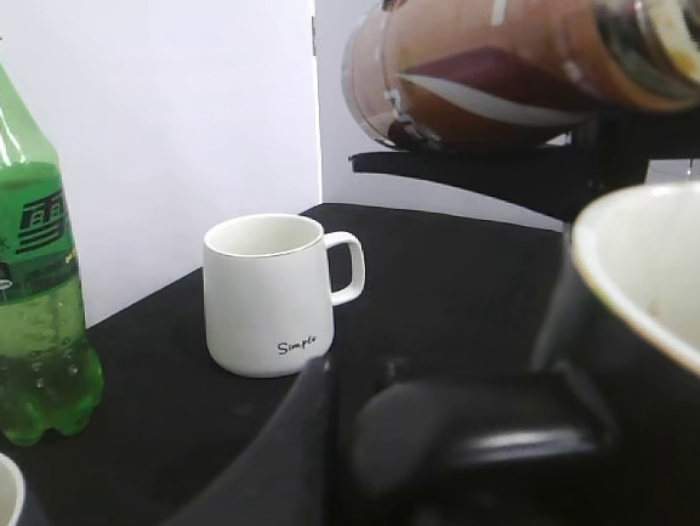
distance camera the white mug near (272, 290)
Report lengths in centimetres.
38.7 cm

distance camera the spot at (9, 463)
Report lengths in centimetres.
21.6 cm

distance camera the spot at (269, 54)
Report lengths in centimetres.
63.9 cm

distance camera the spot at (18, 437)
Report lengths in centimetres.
34.4 cm

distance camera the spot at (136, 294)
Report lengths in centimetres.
52.3 cm

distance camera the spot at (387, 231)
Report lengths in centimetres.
66.4 cm

